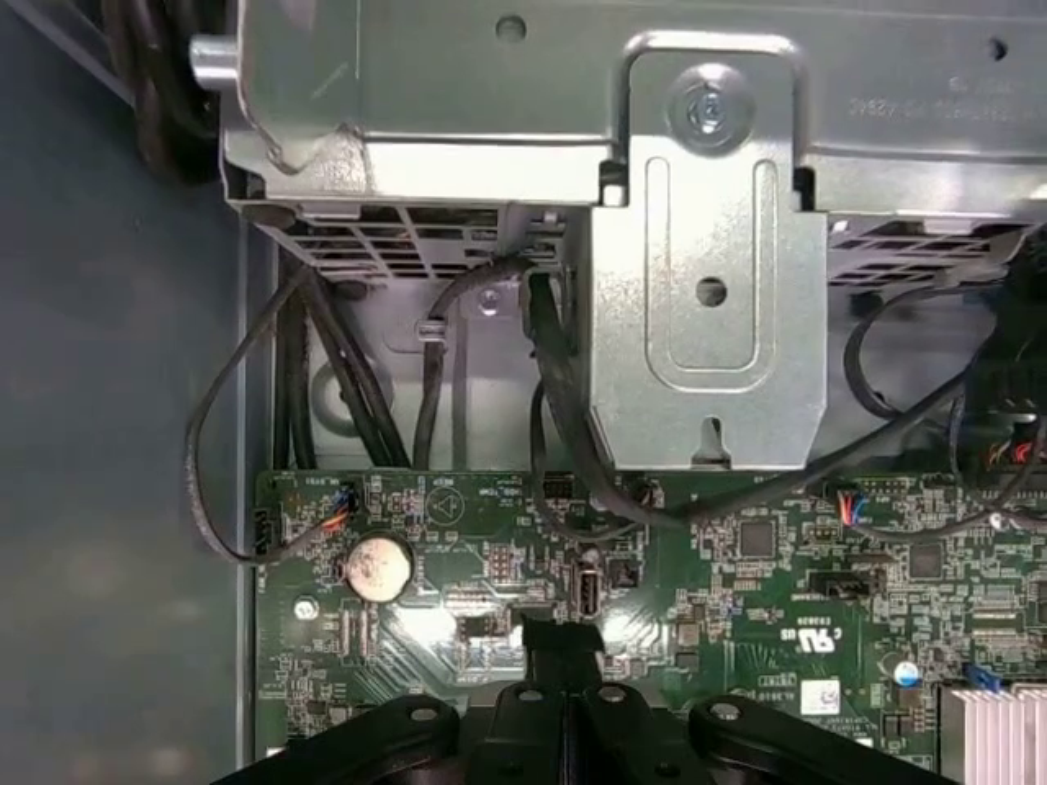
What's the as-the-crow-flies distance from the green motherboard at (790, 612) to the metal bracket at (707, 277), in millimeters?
138 millimeters
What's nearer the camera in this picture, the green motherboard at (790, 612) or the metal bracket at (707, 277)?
the metal bracket
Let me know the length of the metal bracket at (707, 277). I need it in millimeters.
80 millimeters
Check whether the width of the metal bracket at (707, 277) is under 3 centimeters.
no
